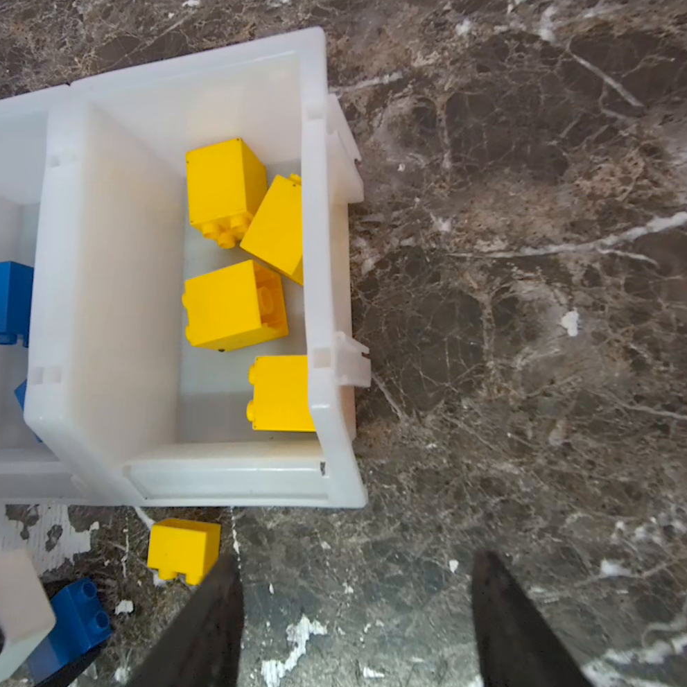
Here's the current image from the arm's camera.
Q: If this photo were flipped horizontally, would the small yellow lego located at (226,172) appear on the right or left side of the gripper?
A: Right.
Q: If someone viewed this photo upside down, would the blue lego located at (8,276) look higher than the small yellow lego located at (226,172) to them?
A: Yes.
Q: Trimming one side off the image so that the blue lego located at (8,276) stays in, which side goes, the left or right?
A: Right.
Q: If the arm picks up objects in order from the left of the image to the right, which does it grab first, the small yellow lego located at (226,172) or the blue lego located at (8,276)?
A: The blue lego.
